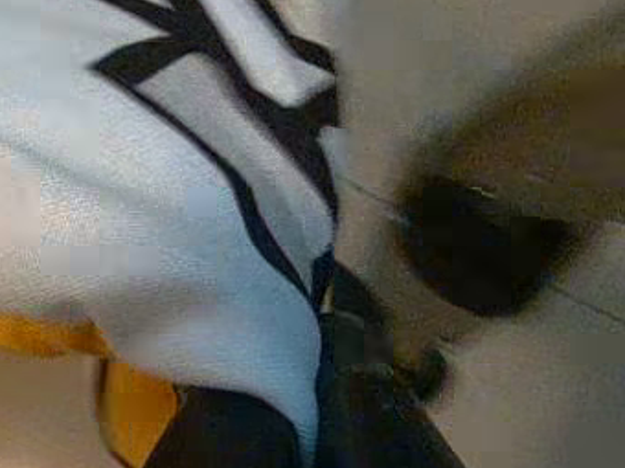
**Question:** Estimate the distance from the camera to point (x=243, y=120). Answer in mm.
**Answer:** 105 millimetres.

**Question:** From where this photo was taken, how far away is point (x=208, y=408), in mm?
**Answer:** 67 millimetres.

**Question:** I'd like the distance from the camera to point (x=206, y=145). Answer in mm.
**Answer:** 86 millimetres.

**Question:** What's the camera's distance to point (x=114, y=147), in mm?
**Answer:** 77 millimetres.

**Question:** Given point (x=320, y=217) and point (x=361, y=373), return the one closer to the camera.
**Answer:** Point (x=361, y=373).

**Question:** Calculate the distance from point (x=320, y=217) to point (x=114, y=147). Answer in mm.
**Answer:** 35 millimetres.

